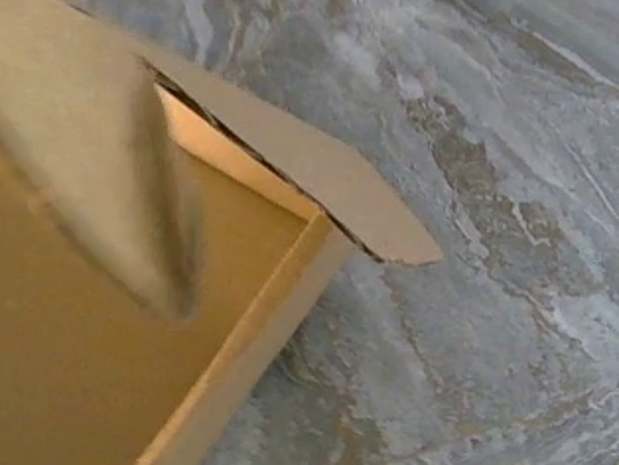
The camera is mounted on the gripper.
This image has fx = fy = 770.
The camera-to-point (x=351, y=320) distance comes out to 30.9 centimetres.
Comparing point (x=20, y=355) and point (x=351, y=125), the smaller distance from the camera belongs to point (x=20, y=355).
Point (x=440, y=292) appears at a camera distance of 32.0 centimetres.
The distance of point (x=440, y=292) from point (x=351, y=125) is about 9.2 centimetres.
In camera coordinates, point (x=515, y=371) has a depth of 30.6 centimetres.
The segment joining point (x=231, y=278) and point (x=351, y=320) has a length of 5.0 centimetres.
